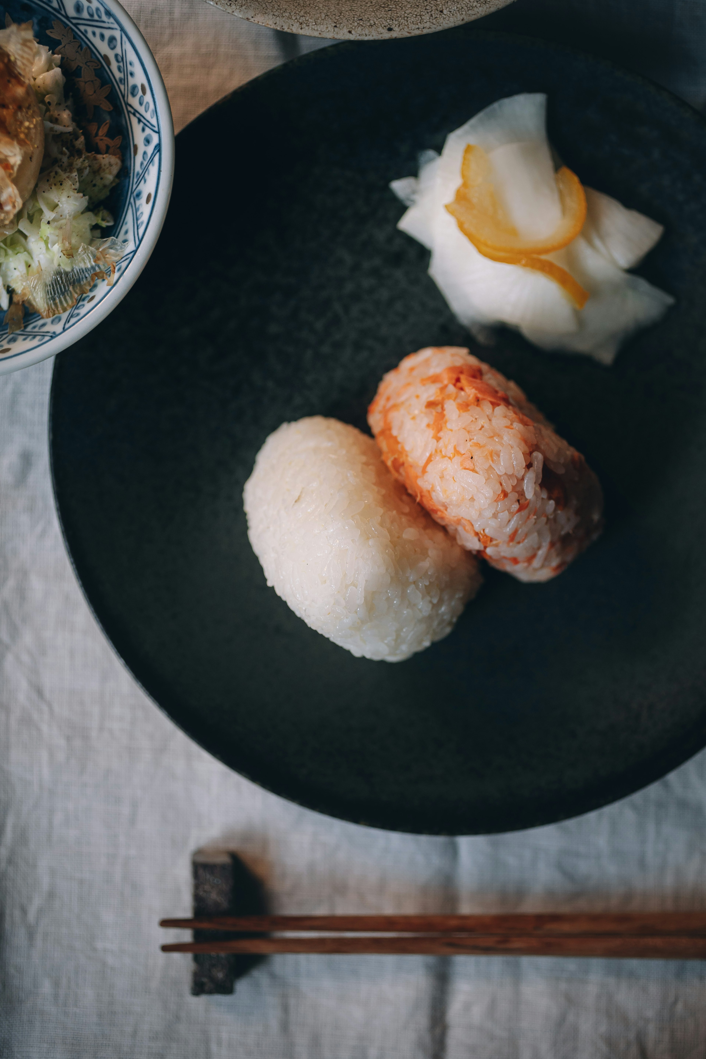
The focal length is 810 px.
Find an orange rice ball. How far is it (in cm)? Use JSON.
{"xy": [485, 463], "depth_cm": 22.5}
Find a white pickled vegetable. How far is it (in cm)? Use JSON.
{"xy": [532, 220], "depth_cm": 25.4}
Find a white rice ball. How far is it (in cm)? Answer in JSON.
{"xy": [351, 543], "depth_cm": 23.5}
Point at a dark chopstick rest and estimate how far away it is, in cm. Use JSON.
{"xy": [218, 901], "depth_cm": 27.0}
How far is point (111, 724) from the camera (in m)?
0.284
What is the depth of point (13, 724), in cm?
28.6
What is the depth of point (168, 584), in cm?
26.5
